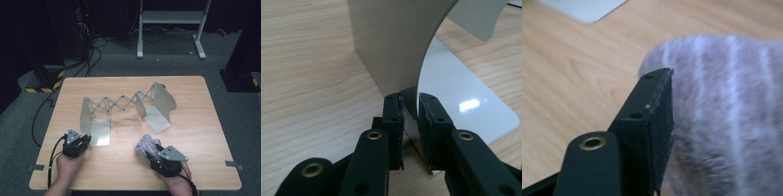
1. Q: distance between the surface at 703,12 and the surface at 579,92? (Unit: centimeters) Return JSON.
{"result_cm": 12.8}
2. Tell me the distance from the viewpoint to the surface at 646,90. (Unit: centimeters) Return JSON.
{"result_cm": 9.1}
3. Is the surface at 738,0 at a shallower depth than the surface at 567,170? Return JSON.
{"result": false}
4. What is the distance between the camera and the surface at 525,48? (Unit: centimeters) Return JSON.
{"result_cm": 25.2}
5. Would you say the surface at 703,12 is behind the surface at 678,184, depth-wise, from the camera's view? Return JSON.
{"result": true}
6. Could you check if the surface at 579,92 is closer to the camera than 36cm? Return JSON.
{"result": true}
